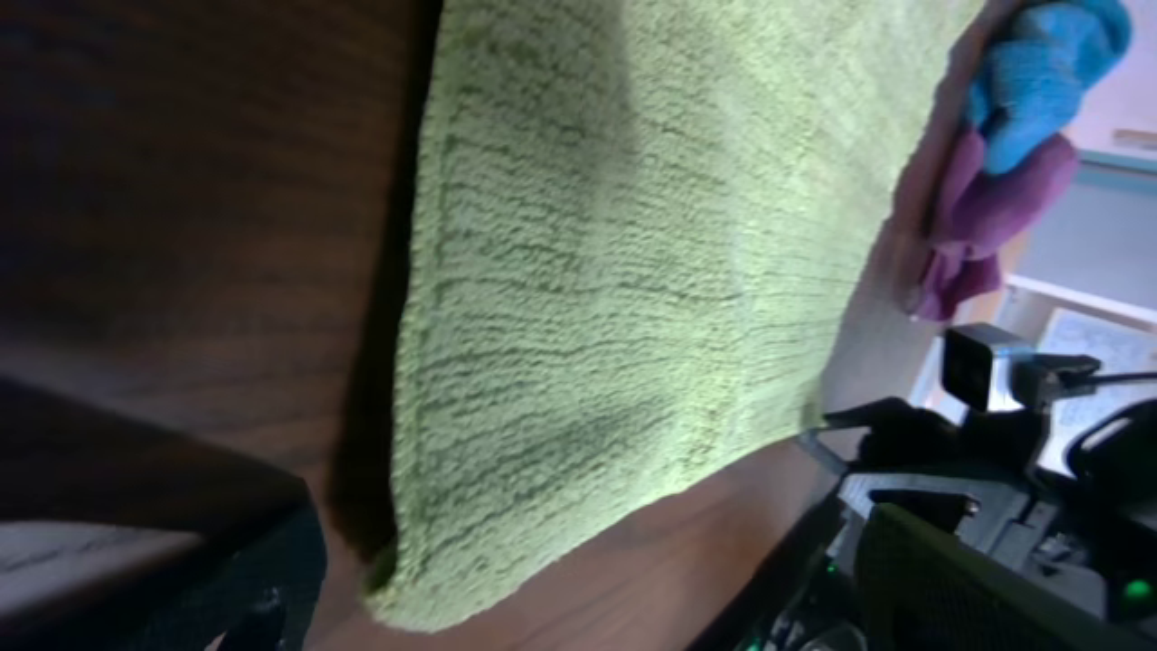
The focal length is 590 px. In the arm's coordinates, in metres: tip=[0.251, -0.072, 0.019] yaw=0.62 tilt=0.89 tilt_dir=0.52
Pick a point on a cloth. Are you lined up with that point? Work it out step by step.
Cloth: pixel (669, 138)
Where the gripper would land if lowered vertically: (465, 458)
Error right in the image ~ 0.072 m
Error up in the image ~ 0.046 m
Image right, in the arm's axes = (cos(yaw), sin(yaw)) = (cos(0.62), sin(0.62)) = (0.814, 0.581)
Image up, in the arm's axes = (-sin(yaw), cos(yaw)) = (-0.581, 0.814)
Move = error right * image right + error up * image up = 0.072 * (0.814, 0.581) + 0.046 * (-0.581, 0.814) = (0.032, 0.079) m
Target = tip + move = (0.251, -0.072) + (0.032, 0.079) = (0.283, 0.007) m
Length of the move = sqrt(0.032**2 + 0.079**2) = 0.085 m
Lined up (within 0.02 m)? 0.085 >= 0.02, so no
